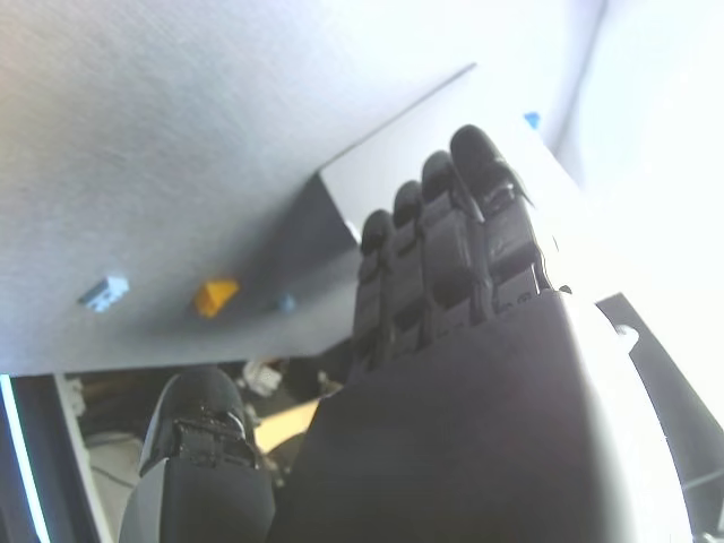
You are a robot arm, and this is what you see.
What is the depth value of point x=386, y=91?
9.7 in.
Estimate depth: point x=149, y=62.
6.4 in, roughly.
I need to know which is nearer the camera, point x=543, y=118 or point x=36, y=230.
Point x=36, y=230 is the nearer one.
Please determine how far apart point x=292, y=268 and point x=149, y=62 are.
Looks like 10.6 in.
